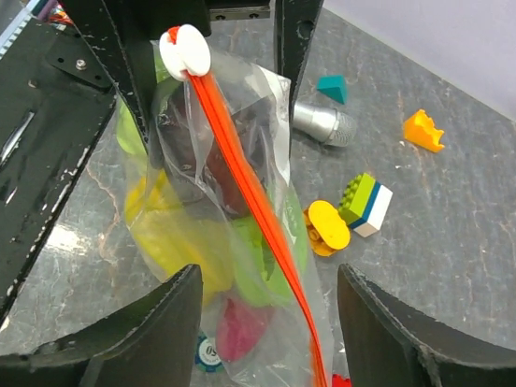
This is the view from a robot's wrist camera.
[INFO] fingertips to the silver microphone: 398 millimetres.
